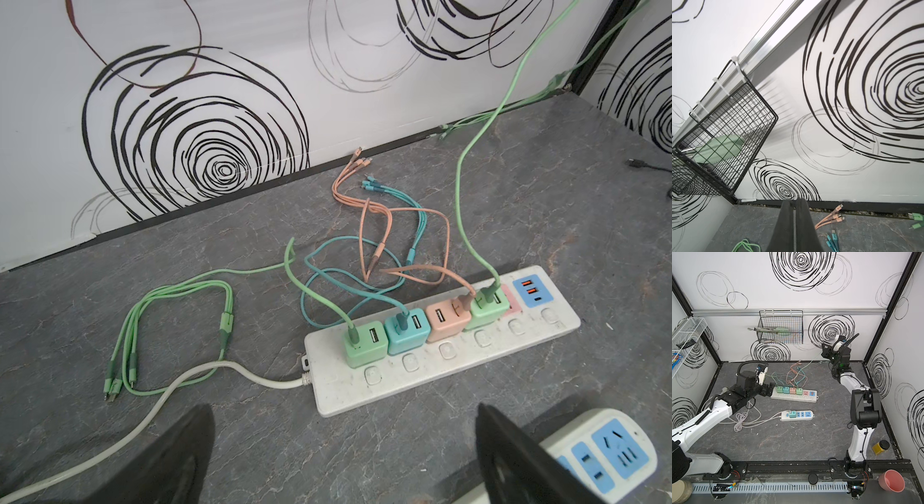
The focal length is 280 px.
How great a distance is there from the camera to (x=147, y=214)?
0.482 metres

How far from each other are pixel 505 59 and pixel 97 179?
0.717 meters

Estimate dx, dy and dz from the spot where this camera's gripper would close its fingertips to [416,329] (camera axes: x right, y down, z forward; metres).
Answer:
(0.074, 0.016, 0.169)

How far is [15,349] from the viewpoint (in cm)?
35.5

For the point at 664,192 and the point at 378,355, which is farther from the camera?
the point at 664,192

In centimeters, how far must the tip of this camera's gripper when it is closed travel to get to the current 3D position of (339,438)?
22.8

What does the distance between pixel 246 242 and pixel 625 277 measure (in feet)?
1.707

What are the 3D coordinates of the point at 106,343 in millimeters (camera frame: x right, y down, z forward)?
(-281, 105, 352)

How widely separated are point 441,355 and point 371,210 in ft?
0.735

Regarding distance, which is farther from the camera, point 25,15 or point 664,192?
point 664,192

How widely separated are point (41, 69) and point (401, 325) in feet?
1.526

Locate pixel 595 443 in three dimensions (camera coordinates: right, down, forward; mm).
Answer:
(235, 162, 243)

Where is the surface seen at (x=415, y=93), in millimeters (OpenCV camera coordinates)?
(144, -267, 506)

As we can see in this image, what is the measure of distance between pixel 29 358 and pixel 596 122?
3.141 ft

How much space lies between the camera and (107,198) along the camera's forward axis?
446 mm

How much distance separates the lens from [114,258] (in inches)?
16.51

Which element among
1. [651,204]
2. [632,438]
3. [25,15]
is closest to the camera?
[632,438]

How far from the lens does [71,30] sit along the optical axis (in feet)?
1.028

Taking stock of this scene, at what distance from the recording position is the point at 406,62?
462 mm

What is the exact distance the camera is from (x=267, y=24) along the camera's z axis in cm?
36.8

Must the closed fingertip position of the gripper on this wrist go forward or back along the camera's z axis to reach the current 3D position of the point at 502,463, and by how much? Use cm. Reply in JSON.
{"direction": "back", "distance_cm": 1.8}

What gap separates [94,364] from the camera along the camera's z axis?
33.8cm

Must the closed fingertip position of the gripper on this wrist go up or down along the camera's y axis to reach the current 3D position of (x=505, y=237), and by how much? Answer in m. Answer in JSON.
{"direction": "up", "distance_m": 0.072}

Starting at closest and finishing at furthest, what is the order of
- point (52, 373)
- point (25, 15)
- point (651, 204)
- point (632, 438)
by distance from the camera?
point (632, 438), point (25, 15), point (52, 373), point (651, 204)

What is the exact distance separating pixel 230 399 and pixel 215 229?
0.235 m

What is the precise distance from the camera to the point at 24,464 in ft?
0.948
